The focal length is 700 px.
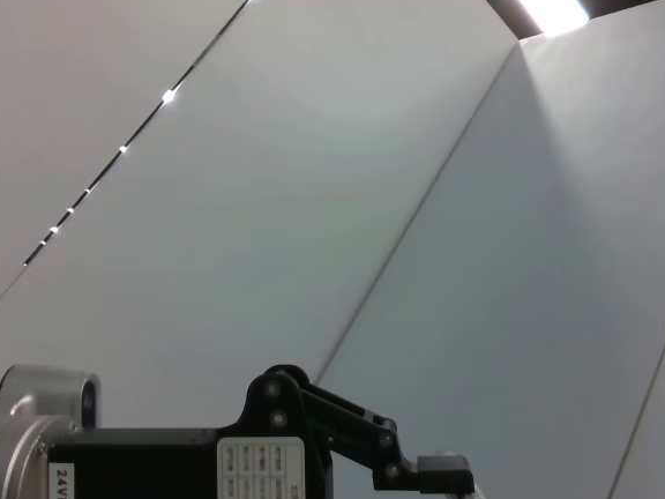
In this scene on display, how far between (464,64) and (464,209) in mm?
277

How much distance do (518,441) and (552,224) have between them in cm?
26.7

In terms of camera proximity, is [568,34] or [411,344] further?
[568,34]

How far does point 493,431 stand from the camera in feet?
2.135

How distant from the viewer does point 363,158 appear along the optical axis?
0.963 meters

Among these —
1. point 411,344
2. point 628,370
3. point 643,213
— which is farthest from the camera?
point 411,344

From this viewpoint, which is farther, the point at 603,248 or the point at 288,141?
the point at 288,141

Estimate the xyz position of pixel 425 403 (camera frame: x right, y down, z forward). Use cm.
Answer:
(9.8, 16.2, 73.5)

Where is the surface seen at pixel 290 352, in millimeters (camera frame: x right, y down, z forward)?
(-53, 129, 874)

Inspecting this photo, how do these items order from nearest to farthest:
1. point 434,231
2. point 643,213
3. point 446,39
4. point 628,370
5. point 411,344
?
1. point 628,370
2. point 643,213
3. point 411,344
4. point 434,231
5. point 446,39

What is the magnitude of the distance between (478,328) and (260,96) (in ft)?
1.315

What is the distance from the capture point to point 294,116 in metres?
0.916

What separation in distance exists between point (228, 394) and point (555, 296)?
388mm

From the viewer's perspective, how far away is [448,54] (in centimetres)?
105.5

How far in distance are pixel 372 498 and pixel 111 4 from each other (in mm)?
612

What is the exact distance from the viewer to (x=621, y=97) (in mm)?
842

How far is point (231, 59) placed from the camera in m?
0.879

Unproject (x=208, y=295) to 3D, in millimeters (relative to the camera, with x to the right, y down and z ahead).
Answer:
(-147, 54, 829)

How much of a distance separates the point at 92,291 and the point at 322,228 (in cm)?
30.1

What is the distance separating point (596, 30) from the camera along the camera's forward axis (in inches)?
38.50

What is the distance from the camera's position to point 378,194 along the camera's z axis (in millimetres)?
969

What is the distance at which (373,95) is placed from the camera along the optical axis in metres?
0.982
